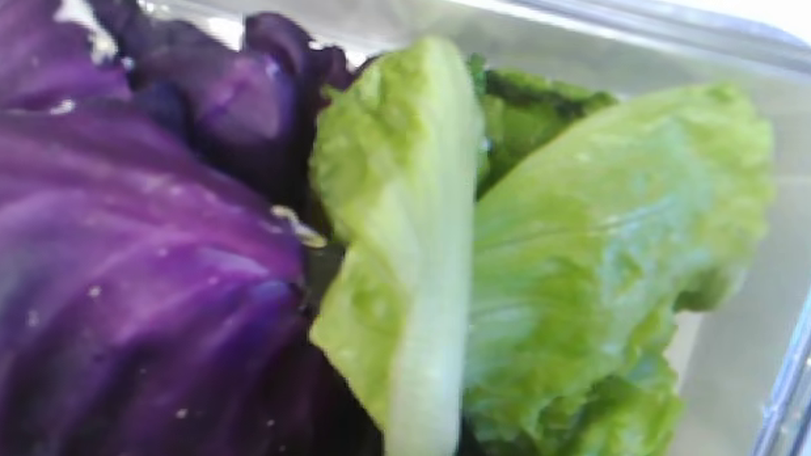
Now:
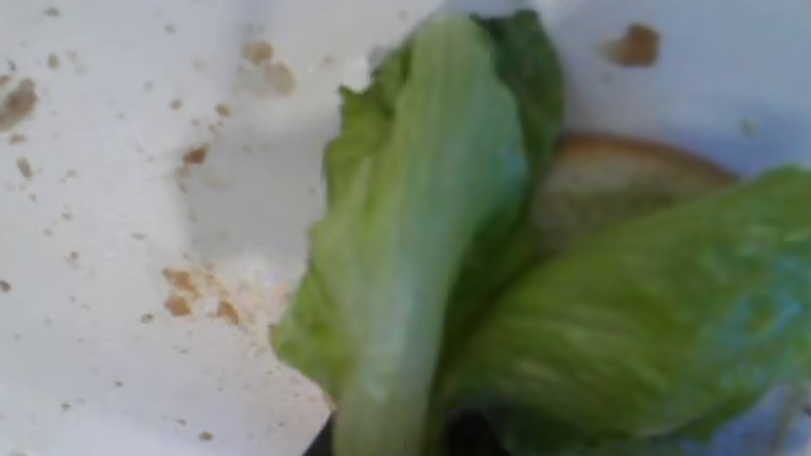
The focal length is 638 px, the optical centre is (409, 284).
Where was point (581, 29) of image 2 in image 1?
out of view
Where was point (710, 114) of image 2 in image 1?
out of view
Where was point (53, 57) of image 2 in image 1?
out of view
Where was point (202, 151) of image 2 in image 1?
out of view
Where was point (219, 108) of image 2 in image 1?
out of view
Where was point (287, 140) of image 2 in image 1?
out of view
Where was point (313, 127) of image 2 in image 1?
out of view
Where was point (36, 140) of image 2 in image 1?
out of view
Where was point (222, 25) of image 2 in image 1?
out of view
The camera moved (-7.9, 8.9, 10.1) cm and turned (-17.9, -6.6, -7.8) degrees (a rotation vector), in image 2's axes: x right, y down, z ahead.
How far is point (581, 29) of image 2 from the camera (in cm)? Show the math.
Same point in image 1: out of view, so can't triangulate
Depth: about 9.8 cm
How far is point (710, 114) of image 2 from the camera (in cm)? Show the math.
Same point in image 1: out of view, so can't triangulate
Depth: about 10.0 cm
